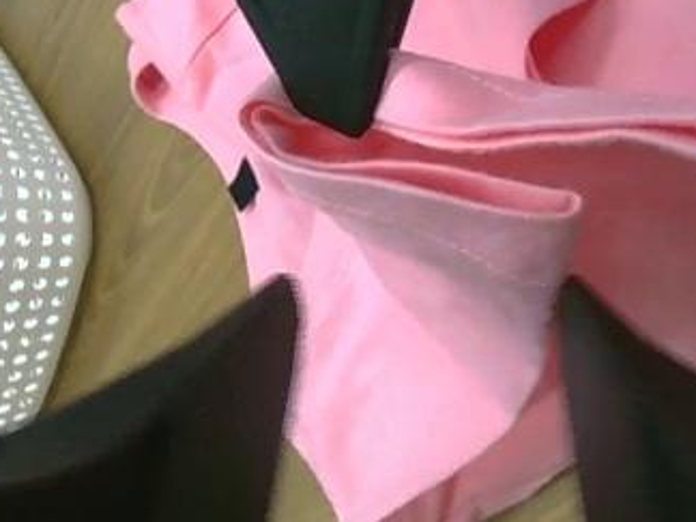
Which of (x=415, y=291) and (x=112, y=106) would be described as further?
(x=112, y=106)

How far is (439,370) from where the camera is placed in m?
0.264

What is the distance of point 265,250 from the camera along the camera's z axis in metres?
0.344

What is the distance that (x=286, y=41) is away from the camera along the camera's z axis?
0.442 feet

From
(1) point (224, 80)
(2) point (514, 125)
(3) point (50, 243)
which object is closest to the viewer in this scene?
(2) point (514, 125)

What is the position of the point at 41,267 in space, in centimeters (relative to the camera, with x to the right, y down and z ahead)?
(-14.9, 0.2, 43.7)

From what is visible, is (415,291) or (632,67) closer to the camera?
(415,291)

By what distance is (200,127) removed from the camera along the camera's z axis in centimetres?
37.9

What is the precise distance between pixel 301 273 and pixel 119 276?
0.522 feet

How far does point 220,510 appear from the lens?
109mm

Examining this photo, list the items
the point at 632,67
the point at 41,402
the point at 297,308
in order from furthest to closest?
the point at 41,402
the point at 632,67
the point at 297,308

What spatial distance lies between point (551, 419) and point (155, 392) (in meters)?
0.153

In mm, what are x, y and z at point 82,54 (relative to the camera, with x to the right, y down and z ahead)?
(-147, -116, 482)

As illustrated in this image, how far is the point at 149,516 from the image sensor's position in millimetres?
87

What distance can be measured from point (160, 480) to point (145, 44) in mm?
320

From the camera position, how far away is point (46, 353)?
0.465m

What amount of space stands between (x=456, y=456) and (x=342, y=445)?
0.093 metres

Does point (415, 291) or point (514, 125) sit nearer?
point (514, 125)

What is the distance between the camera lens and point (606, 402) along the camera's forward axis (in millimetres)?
104

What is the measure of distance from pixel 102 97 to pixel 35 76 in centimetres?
9.1

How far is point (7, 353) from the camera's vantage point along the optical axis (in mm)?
445

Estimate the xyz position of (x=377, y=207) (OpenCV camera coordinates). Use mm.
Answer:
(5, -9, 137)

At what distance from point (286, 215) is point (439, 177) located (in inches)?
7.84
